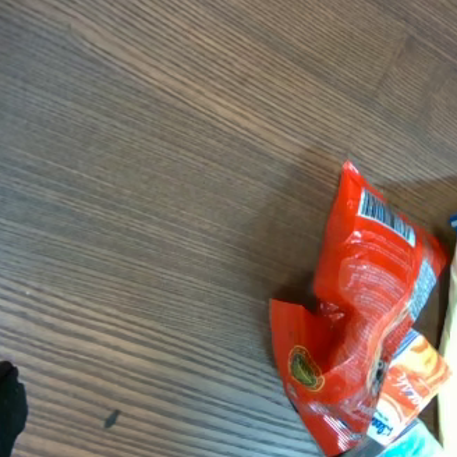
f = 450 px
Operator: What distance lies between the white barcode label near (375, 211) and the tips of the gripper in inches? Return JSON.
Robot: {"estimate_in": 6.9}
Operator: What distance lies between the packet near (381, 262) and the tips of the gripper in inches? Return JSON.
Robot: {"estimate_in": 6.4}
